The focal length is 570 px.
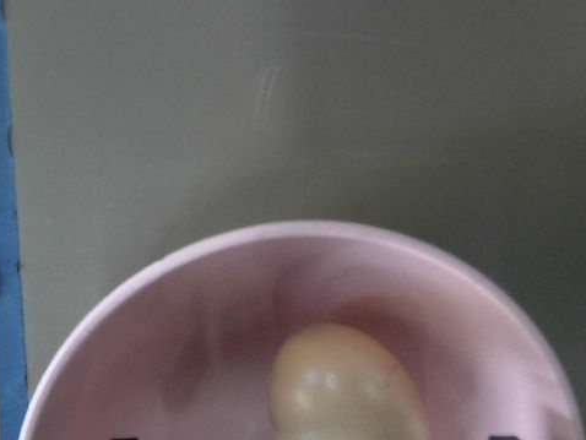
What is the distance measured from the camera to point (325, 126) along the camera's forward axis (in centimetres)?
17.5

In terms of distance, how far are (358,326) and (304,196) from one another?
0.043 metres

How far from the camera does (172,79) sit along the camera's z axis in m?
0.169

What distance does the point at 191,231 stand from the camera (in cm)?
17.4

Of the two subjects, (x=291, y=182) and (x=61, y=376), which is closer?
(x=61, y=376)

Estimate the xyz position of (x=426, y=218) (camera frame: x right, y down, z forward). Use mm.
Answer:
(42, 0, 181)

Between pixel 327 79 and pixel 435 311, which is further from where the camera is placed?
pixel 327 79

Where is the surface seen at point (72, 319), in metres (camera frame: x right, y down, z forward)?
(-0.069, 0.031, 0.174)

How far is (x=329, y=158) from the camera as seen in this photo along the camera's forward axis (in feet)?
0.577

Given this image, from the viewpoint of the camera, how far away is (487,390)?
156 mm

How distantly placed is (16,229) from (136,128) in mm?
48

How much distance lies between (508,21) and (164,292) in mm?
131

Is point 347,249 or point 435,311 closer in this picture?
point 347,249

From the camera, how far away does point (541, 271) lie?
0.186m

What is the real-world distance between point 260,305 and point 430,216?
0.061m

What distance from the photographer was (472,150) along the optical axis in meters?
0.180

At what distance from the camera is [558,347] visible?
0.622 feet

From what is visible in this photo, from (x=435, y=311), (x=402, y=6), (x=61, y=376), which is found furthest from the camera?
(x=402, y=6)

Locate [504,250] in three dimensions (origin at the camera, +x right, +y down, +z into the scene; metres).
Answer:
(0.068, 0.010, 0.184)

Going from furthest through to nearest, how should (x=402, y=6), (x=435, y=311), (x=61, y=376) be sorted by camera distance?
(x=402, y=6)
(x=435, y=311)
(x=61, y=376)

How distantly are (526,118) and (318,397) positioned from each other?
10.7 centimetres

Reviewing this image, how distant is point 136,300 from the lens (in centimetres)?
12.4

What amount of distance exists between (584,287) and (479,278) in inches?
3.09
